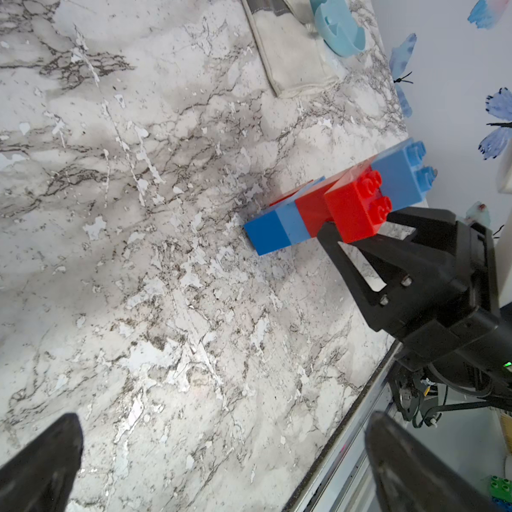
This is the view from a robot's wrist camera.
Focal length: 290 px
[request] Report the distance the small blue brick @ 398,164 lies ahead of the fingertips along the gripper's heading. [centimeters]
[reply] 10.9 cm.
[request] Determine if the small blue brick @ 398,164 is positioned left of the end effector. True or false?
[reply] false
